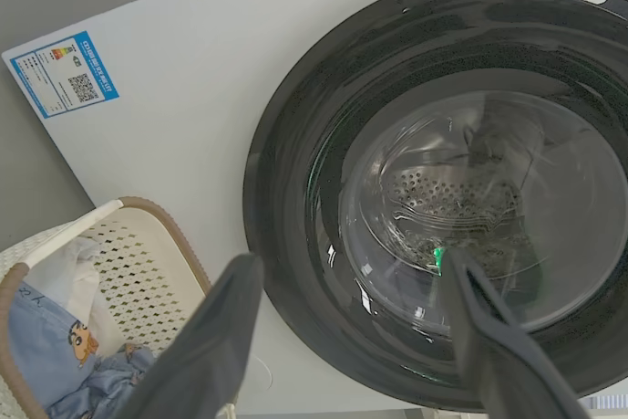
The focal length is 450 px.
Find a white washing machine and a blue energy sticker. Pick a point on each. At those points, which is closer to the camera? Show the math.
White washing machine: at (476, 77), depth ≈ 38.4 cm
Blue energy sticker: at (66, 81), depth ≈ 44.0 cm
Compare the depths: 38.4 < 44.0
Closer: white washing machine
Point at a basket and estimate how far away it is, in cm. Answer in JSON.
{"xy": [156, 285], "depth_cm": 51.1}
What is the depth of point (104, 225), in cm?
47.2
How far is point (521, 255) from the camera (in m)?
0.50
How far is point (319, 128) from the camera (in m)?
0.40
